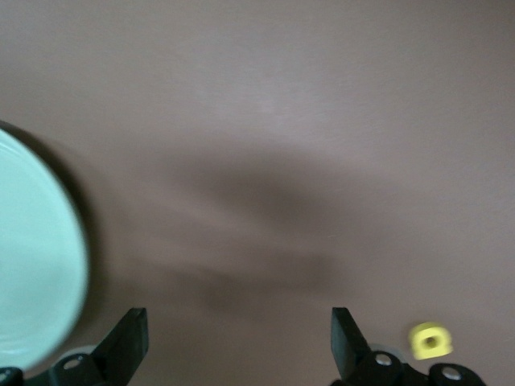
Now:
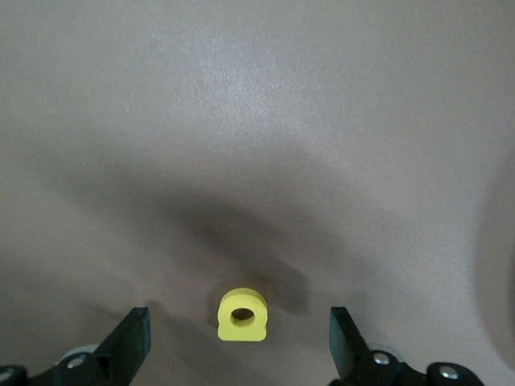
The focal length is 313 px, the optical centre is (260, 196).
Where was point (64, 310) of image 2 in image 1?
[309, 362]
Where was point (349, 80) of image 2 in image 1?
[466, 179]
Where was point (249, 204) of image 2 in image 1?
[415, 271]
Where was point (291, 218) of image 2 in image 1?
[445, 273]
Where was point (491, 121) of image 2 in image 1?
out of view
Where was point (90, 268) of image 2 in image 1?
[321, 334]
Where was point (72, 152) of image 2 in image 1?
[298, 268]
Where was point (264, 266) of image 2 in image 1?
[432, 307]
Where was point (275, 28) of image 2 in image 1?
[410, 162]
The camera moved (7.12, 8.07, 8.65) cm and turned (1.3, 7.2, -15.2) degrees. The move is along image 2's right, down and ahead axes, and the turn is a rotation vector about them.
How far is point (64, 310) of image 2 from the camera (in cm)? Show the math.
Match in image 1: (309, 362)
Lens distortion: small
Corrected for the turn = (309, 362) rotated by (-1.3, -7.2, 15.2) degrees = (224, 373)
Shift in x = 224 - 64 = 160 px
Pixels from centre = 224 - 260 = -36 px
Depth = (focal length * move right - pixels from centre * move ahead) / shift = (313 * 7.12 - (-36) * 8.65) / 160 = (2228.56 - (-311.4)) / 160 = 2539.96 / 160 = 15.9 cm
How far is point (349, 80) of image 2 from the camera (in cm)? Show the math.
Match in image 1: (466, 179)
Lens distortion: small
Corrected for the turn = (466, 179) rotated by (-1.3, -7.2, 15.2) degrees = (411, 233)
Shift in y = 233 - 80 = 153 px
Pixels from centre = 233 - 196 = 37 px
Depth = (focal length * move down - pixels from centre * move ahead) / shift = (313 * 8.07 - 37 * 8.65) / 153 = (2525.91 - 320.05) / 153 = 2205.86 / 153 = 14.4 cm
